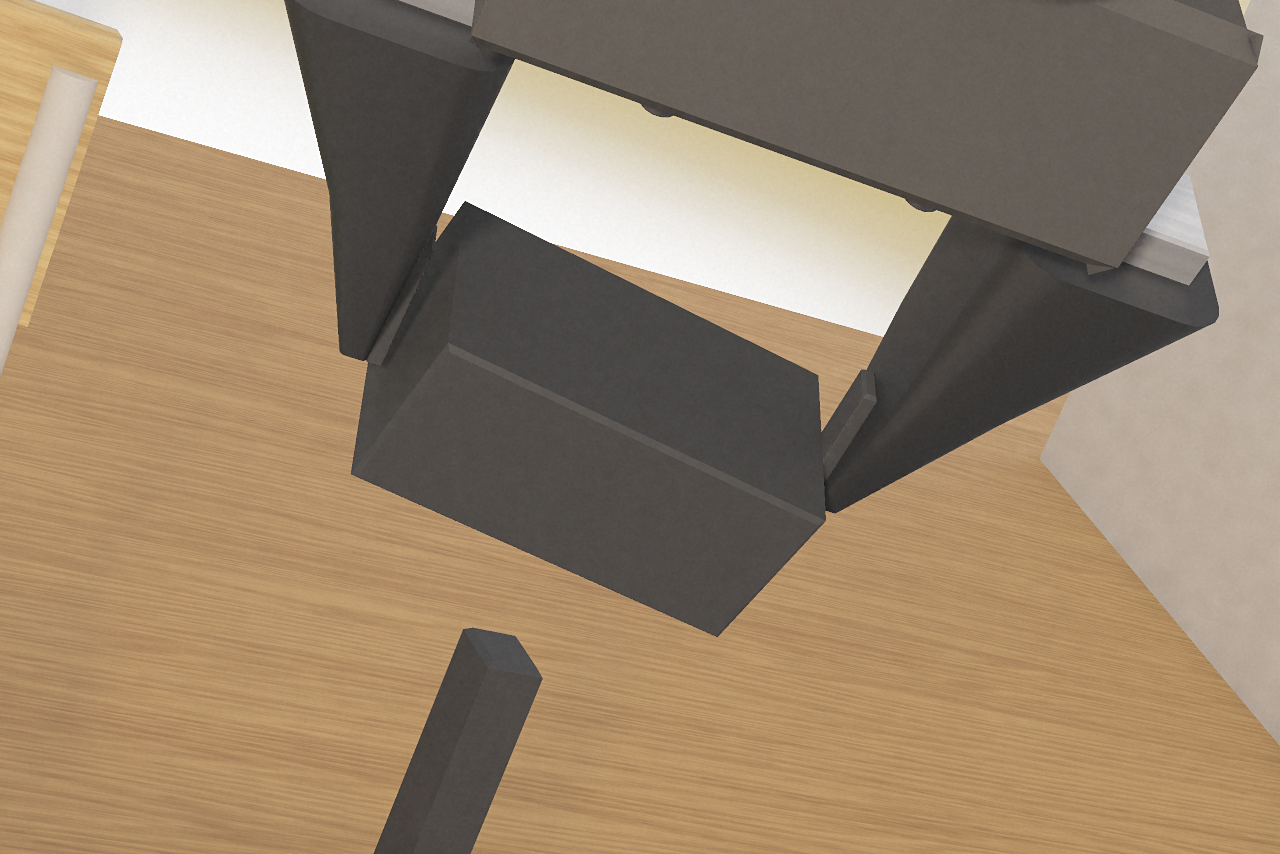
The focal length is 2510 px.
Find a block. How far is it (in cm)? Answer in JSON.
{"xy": [594, 425], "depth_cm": 32.6}
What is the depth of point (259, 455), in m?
3.462
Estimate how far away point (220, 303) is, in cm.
404.8
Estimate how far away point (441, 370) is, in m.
0.320
